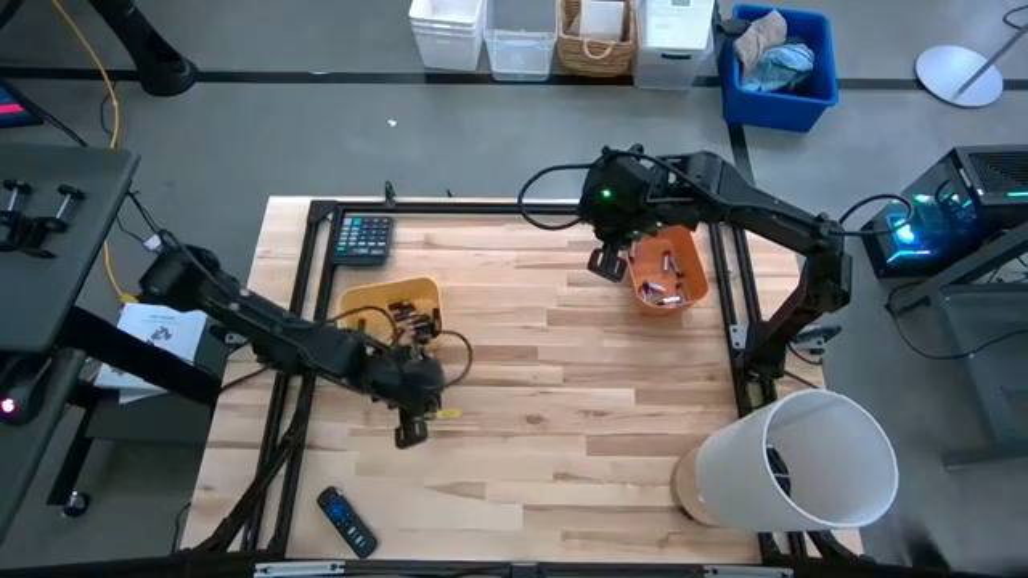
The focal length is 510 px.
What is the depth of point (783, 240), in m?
0.63
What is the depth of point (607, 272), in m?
0.74
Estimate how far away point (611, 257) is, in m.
0.74
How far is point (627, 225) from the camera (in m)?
0.71
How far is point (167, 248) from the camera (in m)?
0.70
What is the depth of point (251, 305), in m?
0.69
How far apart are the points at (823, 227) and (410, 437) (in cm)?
65.5
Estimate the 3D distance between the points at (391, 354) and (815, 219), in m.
0.69
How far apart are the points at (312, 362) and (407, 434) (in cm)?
20.5
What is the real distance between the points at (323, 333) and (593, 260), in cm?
39.7
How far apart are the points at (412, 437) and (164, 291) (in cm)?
40.6
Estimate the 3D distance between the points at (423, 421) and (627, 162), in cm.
51.0
